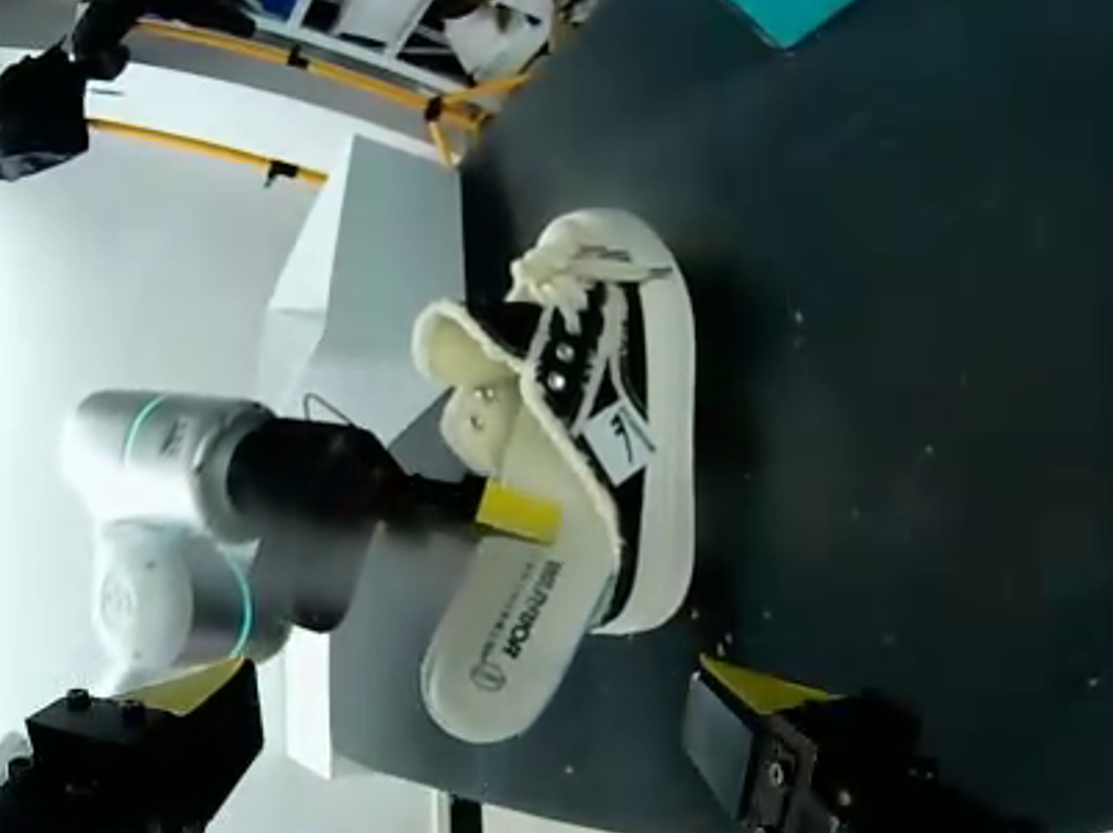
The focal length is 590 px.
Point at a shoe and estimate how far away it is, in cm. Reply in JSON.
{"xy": [580, 361], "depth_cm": 27.9}
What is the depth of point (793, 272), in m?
0.25
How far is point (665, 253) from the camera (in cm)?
30.9
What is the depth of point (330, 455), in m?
0.30
